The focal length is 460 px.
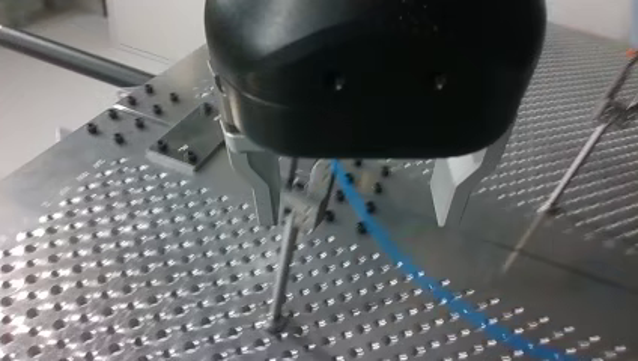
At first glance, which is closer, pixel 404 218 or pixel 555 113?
pixel 404 218

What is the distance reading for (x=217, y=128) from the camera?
466 millimetres

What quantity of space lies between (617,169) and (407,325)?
38.3 centimetres

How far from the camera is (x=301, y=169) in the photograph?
0.447 meters

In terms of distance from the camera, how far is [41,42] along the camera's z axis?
596 millimetres

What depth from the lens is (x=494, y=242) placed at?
0.416m

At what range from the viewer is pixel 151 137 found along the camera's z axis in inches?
17.47

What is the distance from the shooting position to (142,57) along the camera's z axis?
1.933 m

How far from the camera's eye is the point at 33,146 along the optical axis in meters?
1.466

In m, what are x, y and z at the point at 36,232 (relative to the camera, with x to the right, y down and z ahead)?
(-0.212, 0.028, 0.339)

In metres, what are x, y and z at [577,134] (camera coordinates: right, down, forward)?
(0.327, -0.078, 0.595)

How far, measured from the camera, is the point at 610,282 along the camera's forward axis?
1.328 feet

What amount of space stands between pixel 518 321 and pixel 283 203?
22.7 cm

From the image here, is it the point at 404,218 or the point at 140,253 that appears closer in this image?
the point at 140,253

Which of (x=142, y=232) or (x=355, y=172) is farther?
(x=355, y=172)

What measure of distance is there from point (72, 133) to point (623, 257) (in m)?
0.530

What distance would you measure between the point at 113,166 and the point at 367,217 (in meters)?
0.230

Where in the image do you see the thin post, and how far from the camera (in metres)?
(283,271), 0.280 metres
